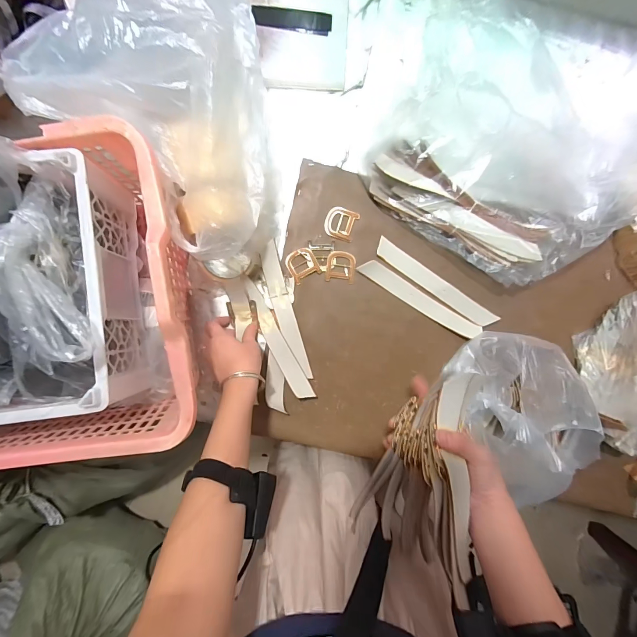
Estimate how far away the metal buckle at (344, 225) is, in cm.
54.6
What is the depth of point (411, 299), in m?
0.548
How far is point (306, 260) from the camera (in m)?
0.542
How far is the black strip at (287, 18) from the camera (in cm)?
51.2
